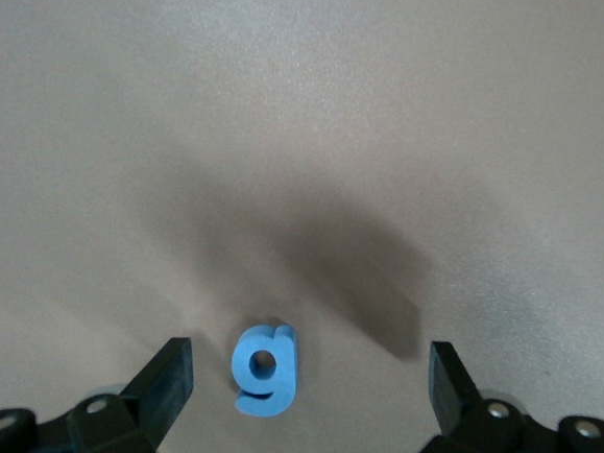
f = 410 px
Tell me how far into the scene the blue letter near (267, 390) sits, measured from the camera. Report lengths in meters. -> about 0.149 meters
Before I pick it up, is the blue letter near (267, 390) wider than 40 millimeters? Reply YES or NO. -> NO
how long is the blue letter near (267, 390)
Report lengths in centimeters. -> about 3.4 centimeters
